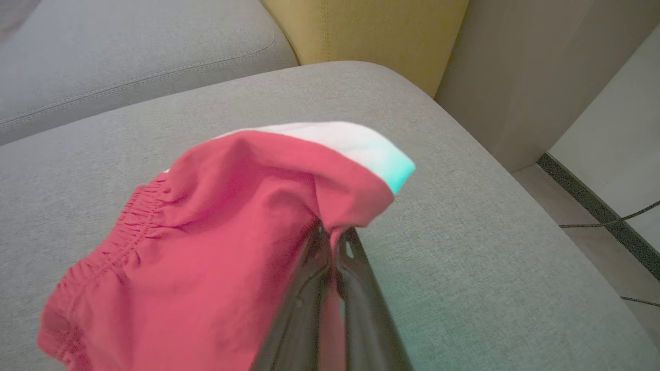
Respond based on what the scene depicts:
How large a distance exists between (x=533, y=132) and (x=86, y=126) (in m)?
0.726

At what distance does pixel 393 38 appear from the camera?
0.417m

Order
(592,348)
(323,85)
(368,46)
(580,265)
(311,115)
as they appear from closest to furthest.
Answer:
1. (592,348)
2. (580,265)
3. (311,115)
4. (323,85)
5. (368,46)

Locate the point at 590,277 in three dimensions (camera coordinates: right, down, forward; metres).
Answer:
(0.191, 0.052, 0.178)

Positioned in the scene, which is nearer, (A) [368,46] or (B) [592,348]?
(B) [592,348]

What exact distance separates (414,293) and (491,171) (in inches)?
5.78

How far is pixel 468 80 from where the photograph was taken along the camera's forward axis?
0.509 m

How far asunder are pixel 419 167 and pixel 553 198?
21.69 inches

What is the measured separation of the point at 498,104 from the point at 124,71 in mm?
653

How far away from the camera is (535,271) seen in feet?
0.588

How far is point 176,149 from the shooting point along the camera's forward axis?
0.790ft

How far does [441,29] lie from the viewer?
43.7 cm

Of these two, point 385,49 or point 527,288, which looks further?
point 385,49

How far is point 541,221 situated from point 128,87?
1.829 feet

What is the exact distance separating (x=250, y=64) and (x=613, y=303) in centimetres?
53.0

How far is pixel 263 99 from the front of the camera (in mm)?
296

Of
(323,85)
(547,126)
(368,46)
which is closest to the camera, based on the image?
(323,85)

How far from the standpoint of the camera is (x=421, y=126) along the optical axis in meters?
0.274

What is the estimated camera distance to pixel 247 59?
1.410ft

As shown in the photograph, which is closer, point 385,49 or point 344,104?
point 344,104

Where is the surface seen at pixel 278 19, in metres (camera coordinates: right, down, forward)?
(-0.106, -0.381, 0.509)

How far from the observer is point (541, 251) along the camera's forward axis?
0.189 m

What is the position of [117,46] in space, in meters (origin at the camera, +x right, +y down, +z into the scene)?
(-0.365, -0.274, 0.415)
